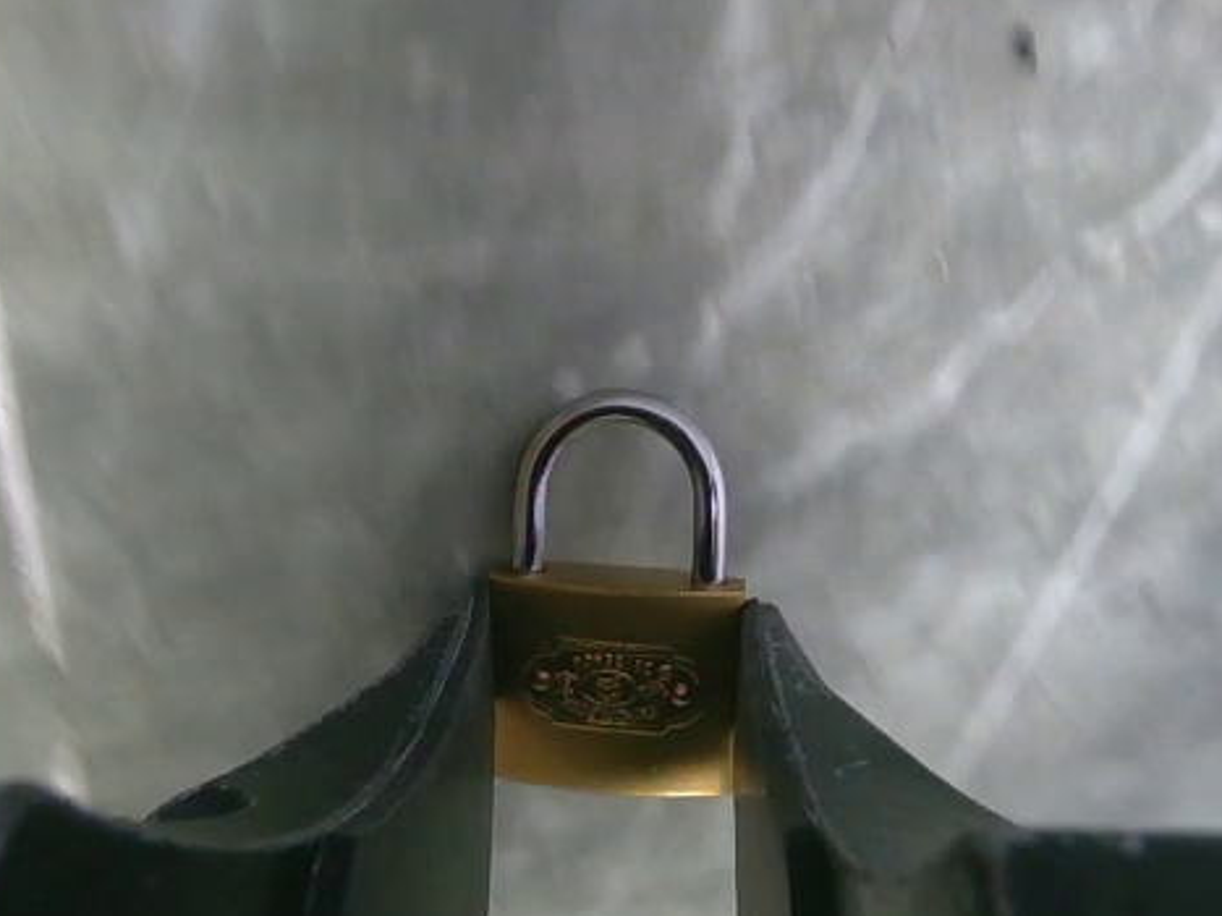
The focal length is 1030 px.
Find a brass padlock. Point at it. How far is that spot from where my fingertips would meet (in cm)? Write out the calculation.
Where the fingertips would meet: at (633, 620), depth ≈ 14.9 cm
Brass padlock: at (611, 655), depth ≈ 11.6 cm
Forward = object depth − fingertip depth = 11.6 − 14.9 = -3.3 cm
Right of the fingertips ≈ -0.1 cm
Down from the fingertips ≈ 0.0 cm
Distance = √(forward² + right² + down²) = √((-3.3)² + (-0.1)² + 0.0²) = 3.3 cm
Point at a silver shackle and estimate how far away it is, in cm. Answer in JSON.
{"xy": [621, 406], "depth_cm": 14.9}
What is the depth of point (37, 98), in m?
0.105
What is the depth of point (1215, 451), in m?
0.225
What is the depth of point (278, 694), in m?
0.145
